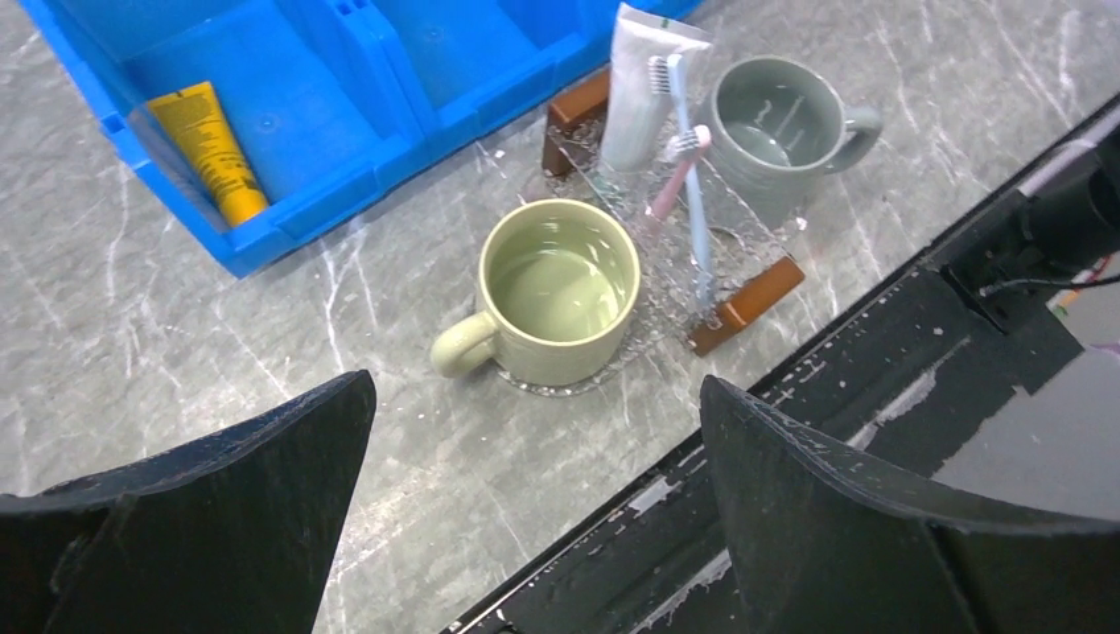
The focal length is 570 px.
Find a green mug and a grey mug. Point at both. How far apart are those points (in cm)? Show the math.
Green mug: pixel (558, 263), depth: about 40.3 cm
Grey mug: pixel (791, 138), depth: about 43.6 cm
Difference in the image plane: about 20.6 cm
Depth difference = 43.6 - 40.3 = 3.3 cm
Distance = sqrt(difference in the image plane^2 + depth difference^2) = sqrt(20.6^2 + 3.3^2) = 20.9 cm
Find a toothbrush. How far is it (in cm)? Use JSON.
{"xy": [674, 62], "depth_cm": 28.2}
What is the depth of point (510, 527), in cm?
36.6
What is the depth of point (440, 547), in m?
0.359
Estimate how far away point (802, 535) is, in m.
0.087
